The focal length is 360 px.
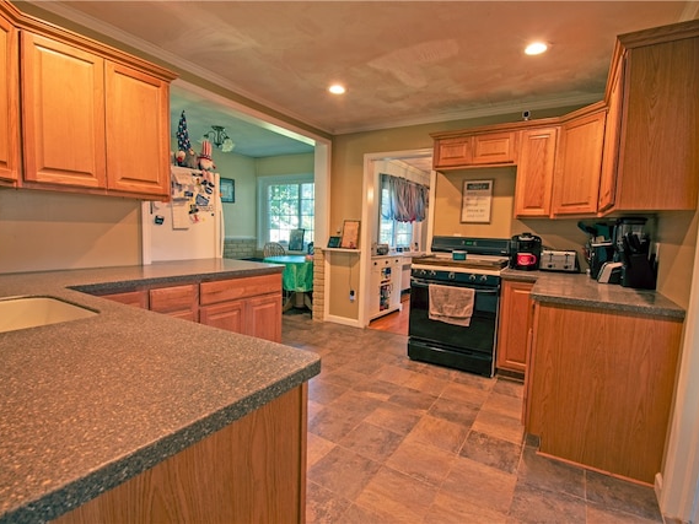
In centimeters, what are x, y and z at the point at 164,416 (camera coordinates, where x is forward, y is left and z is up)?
(58, 30, -25)

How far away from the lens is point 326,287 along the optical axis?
4699mm

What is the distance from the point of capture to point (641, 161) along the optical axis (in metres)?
1.67

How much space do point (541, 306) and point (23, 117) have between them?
2893 millimetres

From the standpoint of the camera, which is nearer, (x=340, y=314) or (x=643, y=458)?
(x=643, y=458)

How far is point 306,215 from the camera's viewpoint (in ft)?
20.8

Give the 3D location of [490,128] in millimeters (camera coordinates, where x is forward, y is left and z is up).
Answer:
(3198, -1290, 1220)

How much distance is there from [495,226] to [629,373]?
80.2 inches

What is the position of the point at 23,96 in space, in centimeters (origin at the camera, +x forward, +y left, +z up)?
(184, 164, 84)

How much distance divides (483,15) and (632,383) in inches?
84.2

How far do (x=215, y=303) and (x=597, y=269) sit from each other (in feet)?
9.16

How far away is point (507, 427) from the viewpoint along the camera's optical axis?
88.3 inches

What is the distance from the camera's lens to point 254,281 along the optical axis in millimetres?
2789

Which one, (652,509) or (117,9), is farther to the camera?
(117,9)

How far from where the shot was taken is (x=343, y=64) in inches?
106

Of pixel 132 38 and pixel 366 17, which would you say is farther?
pixel 132 38

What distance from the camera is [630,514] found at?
154cm

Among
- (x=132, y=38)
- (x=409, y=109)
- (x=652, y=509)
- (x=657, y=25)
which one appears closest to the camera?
(x=652, y=509)

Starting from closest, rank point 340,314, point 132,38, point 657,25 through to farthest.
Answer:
1. point 657,25
2. point 132,38
3. point 340,314

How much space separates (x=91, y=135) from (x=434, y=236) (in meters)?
3.04

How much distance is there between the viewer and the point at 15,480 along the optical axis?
43 cm

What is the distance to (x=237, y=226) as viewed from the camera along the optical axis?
637 cm

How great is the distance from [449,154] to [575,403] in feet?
7.96
